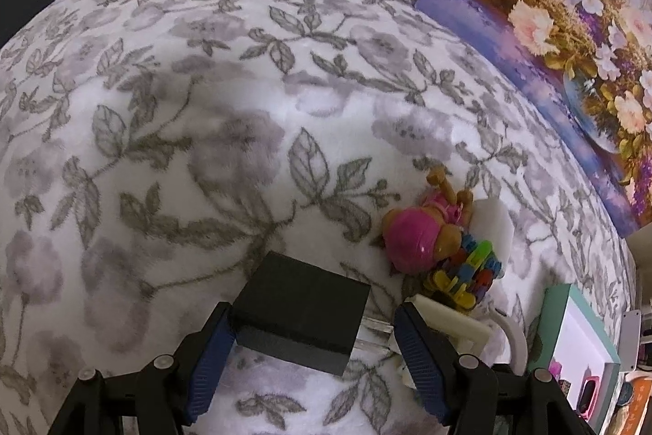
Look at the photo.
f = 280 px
For the black box at pixel (297, 312), is its width over 7 cm? Yes or no? -> no
Compare the depth of the black box at pixel (297, 312) and the floral blanket at pixel (217, 103); which is closer to the camera? -> black box
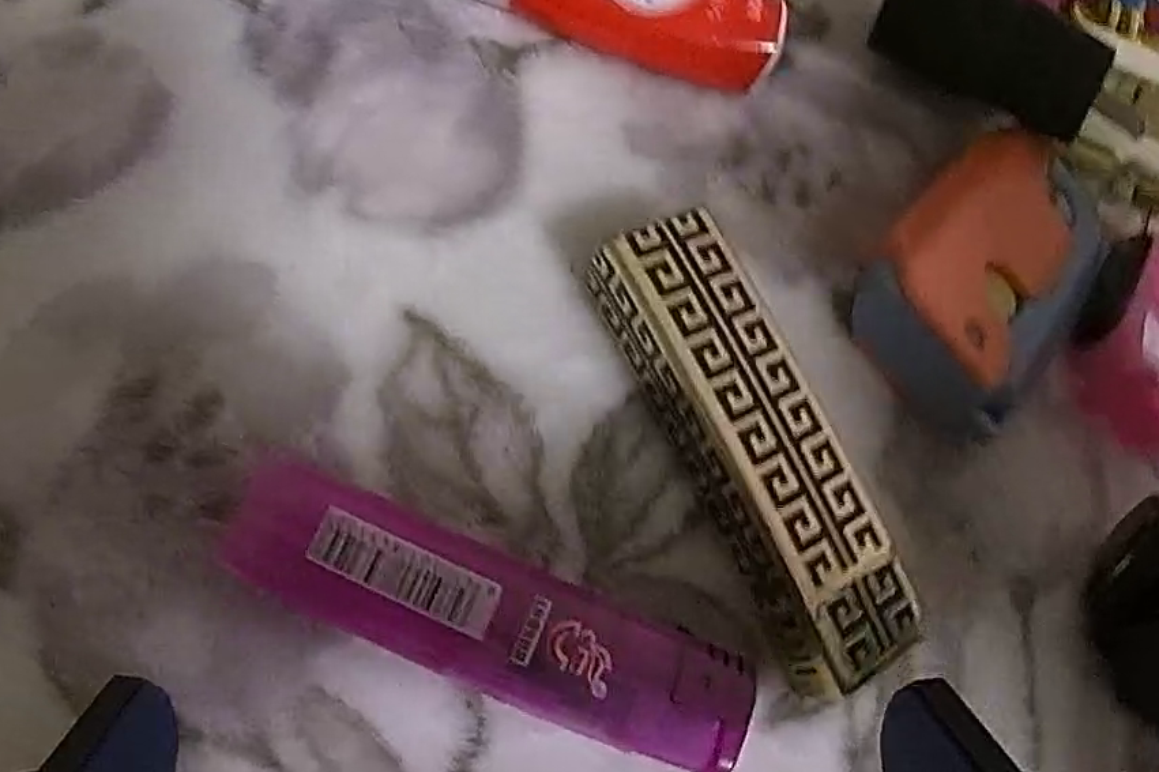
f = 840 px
For the gold-and-black patterned box at pixel (674, 293), is its width over 1 cm? Yes or no? -> yes
Compare the depth of the purple lighter at pixel (349, 557) and the orange glue bottle at pixel (659, 10); which is closer to the camera? -> purple lighter
